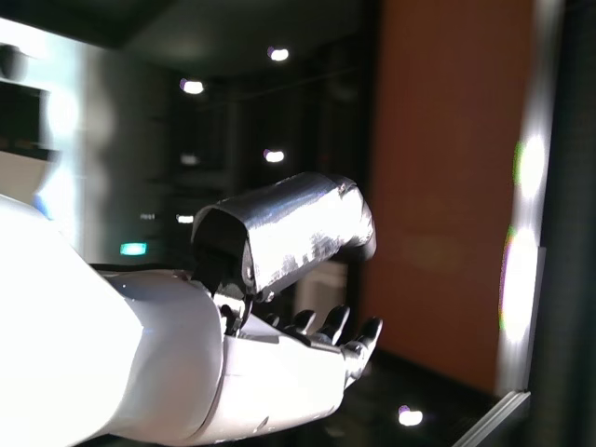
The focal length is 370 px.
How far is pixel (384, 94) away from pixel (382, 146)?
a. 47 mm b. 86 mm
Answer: b. 86 mm
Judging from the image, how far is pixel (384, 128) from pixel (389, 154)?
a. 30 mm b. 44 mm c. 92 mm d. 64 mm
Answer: b. 44 mm
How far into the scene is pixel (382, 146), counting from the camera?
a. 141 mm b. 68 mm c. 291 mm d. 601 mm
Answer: d. 601 mm
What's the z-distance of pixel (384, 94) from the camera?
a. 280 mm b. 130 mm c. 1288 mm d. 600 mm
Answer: d. 600 mm
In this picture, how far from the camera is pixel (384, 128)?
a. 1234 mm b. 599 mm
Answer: b. 599 mm
